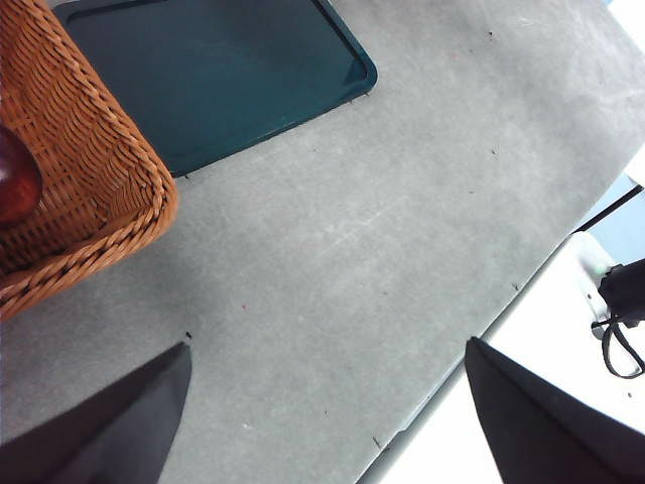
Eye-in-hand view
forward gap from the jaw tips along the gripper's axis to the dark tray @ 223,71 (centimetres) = 33
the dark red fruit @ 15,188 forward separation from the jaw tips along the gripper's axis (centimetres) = 14
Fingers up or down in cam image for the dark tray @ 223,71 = up
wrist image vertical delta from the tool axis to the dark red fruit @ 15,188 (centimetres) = 1 up
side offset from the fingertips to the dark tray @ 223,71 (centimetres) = 9 to the left
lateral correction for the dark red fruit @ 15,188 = left
